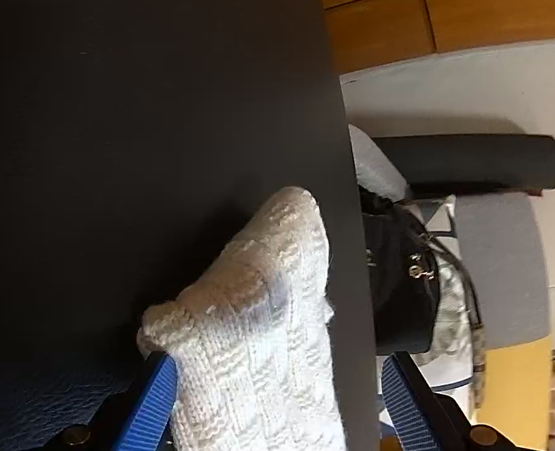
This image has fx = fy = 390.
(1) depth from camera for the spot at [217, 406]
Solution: 138 mm
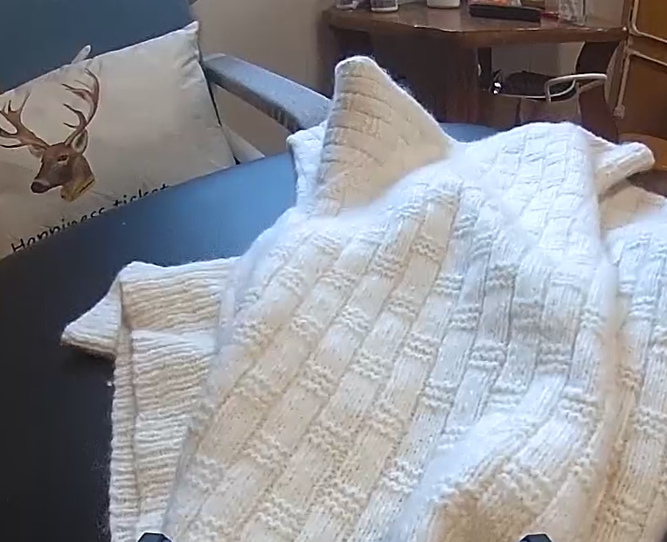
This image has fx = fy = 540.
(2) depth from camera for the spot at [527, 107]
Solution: 1047 mm
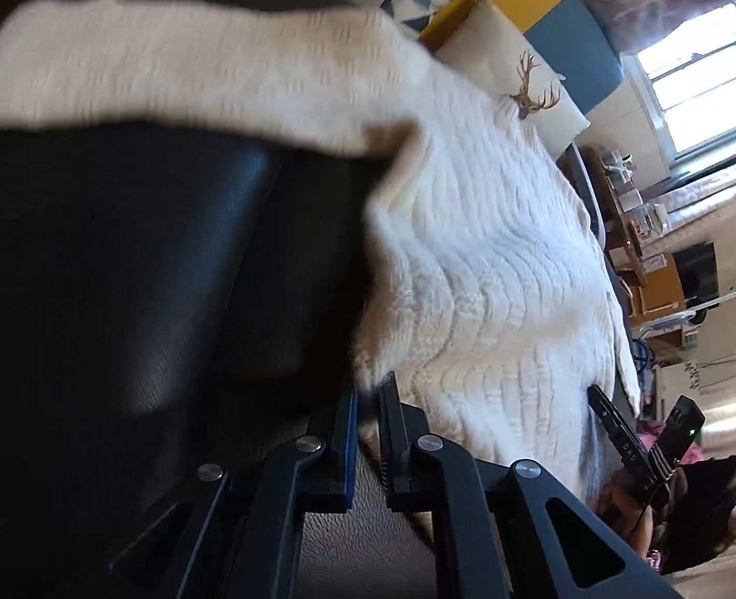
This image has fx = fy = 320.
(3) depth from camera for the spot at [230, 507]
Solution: 53 mm
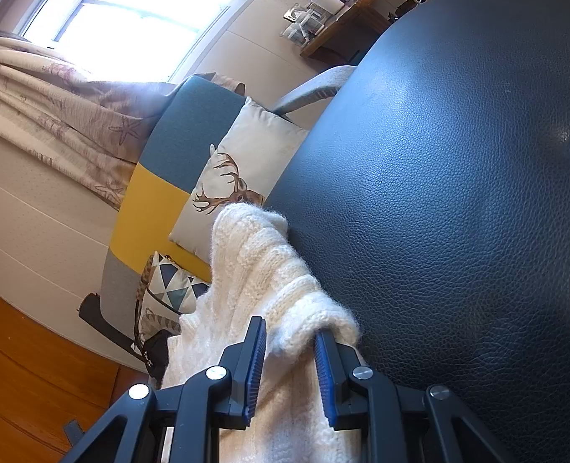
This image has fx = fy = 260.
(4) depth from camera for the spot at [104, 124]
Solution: 723 mm
